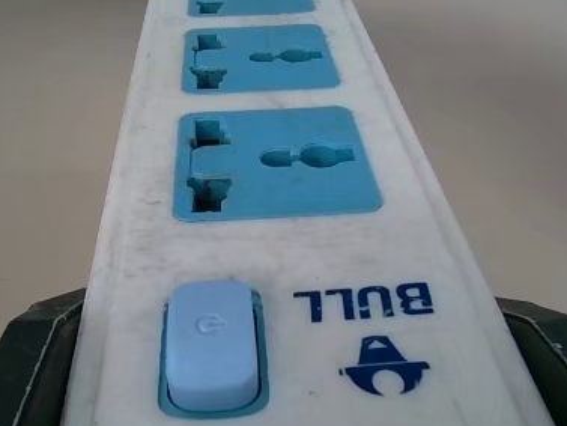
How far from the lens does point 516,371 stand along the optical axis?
0.230ft

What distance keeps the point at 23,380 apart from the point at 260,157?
0.185 feet

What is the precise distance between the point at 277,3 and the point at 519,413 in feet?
0.41

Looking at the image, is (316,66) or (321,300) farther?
(316,66)

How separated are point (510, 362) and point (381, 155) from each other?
45 millimetres

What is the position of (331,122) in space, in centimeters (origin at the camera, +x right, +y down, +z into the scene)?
(0.9, -1.7, 11.3)

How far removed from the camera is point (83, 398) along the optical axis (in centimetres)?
6.5

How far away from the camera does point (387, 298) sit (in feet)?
0.25

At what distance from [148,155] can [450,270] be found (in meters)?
0.05

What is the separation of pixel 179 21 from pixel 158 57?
2.0cm

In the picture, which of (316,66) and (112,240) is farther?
(316,66)

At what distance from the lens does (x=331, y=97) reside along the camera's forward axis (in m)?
0.12

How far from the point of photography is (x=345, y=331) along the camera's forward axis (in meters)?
0.07

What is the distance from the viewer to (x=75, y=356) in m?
0.07

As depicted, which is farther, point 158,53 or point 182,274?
point 158,53

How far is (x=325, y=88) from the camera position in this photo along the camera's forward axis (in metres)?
0.12

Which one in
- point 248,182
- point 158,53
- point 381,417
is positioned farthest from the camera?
point 158,53

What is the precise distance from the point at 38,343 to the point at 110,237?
22mm

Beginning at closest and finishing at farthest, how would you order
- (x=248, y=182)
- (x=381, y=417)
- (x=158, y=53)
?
(x=381, y=417), (x=248, y=182), (x=158, y=53)

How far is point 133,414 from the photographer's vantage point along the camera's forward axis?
0.06 metres

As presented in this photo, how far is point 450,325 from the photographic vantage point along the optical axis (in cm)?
7.4

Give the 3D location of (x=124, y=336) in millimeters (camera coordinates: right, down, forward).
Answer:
(-20, 15, 71)

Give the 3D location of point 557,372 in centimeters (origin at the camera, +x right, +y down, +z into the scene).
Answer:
(3.2, 1.9, 7.1)
